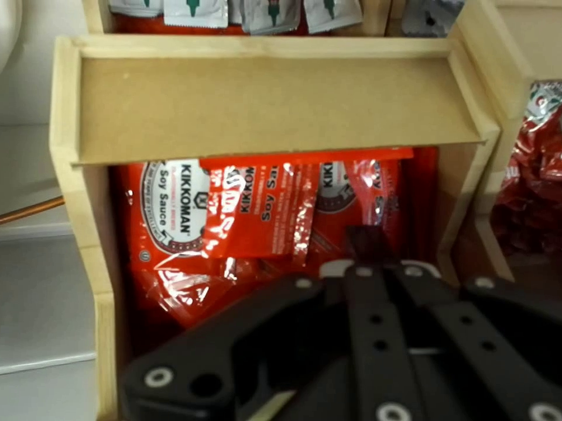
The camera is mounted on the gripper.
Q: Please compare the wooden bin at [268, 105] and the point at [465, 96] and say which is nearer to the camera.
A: The wooden bin at [268, 105]
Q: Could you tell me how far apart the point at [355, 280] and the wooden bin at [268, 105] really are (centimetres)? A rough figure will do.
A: 6 centimetres
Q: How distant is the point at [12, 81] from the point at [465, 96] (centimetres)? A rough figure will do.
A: 32 centimetres
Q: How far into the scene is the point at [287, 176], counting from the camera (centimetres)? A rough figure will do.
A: 17 centimetres
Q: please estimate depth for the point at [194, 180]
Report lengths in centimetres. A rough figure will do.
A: 17 centimetres
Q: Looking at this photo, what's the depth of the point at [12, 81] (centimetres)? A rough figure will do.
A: 32 centimetres
